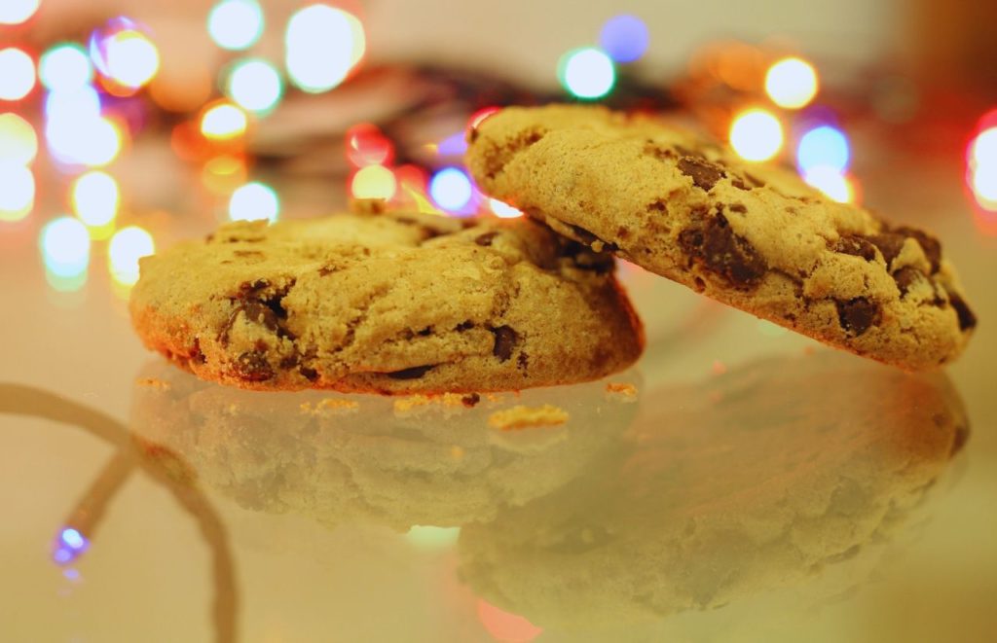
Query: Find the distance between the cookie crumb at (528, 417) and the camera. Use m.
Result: About 0.175 metres.
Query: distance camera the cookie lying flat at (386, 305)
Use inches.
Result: Around 6.7 inches.
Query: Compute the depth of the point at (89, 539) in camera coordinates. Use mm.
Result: Approximately 153 millimetres.
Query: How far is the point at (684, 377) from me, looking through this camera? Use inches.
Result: Somewhere near 7.7 inches.
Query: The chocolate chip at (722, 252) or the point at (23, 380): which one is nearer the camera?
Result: That would be the chocolate chip at (722, 252).
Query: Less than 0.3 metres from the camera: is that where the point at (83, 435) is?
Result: Yes.
